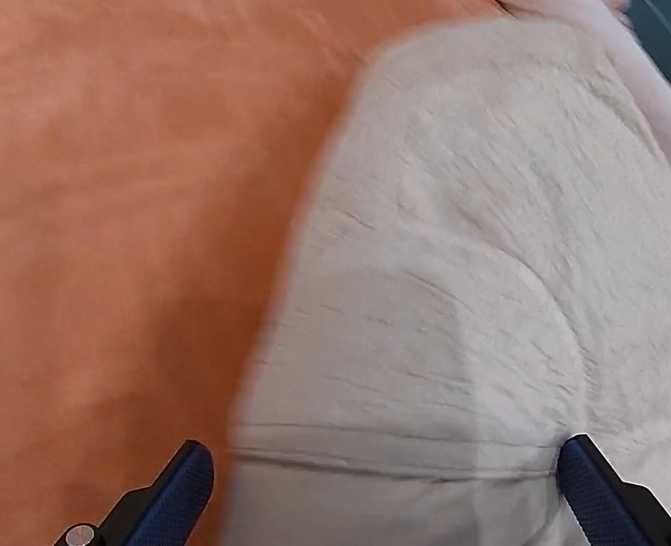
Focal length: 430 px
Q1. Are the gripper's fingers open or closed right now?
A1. Open

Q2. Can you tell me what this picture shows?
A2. A gripper with two dark blue-padded fingers is held over a rumpled off-white cloth item lying on a smooth orange fabric surface.

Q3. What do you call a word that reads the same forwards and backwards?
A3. A palindrome

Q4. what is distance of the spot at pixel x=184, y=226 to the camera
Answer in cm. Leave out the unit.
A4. 18.1

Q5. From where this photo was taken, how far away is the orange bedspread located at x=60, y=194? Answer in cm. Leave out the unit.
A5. 15.8

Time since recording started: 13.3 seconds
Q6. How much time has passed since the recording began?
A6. 13.3 seconds have passed since the recording began.

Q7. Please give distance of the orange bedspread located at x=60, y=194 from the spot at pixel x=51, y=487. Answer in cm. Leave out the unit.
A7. 11.8

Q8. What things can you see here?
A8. An off-white cloth item with seams, an orange fabric surface, something pale pink near the top right, and two gripper fingers.

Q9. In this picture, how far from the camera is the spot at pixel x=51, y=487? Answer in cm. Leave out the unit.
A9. 11.0

